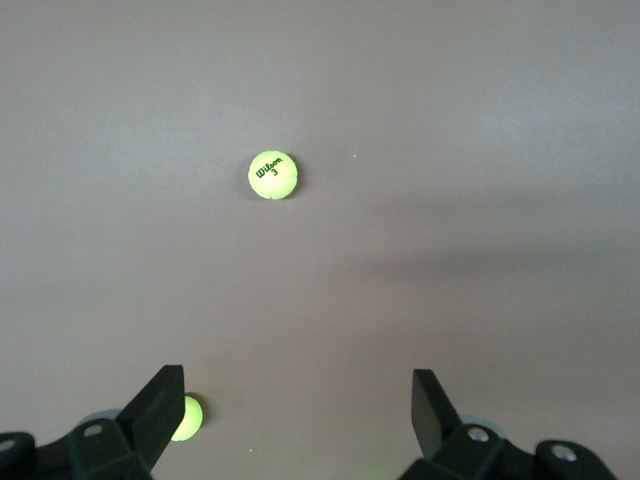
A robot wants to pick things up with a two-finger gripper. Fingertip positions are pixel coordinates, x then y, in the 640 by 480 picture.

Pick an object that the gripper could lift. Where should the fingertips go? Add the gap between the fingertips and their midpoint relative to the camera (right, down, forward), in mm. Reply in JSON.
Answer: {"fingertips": [[270, 144], [278, 205]], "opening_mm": 87, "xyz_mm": [-70, -99, 558]}

